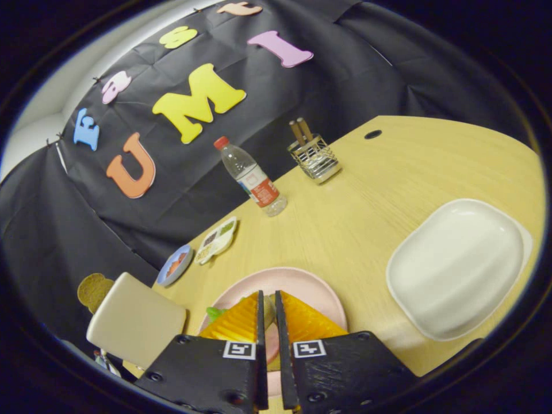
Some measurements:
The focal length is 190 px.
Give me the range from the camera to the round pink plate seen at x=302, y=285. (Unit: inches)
Around 7.6 inches.
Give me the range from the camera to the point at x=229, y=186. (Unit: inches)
Around 31.1 inches.
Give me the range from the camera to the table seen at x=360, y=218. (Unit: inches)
Around 10.2 inches.
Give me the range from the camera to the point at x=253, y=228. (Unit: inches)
Around 18.1 inches.
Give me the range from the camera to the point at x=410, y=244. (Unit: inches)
Around 6.0 inches.
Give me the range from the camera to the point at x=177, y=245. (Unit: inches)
Around 34.4 inches.
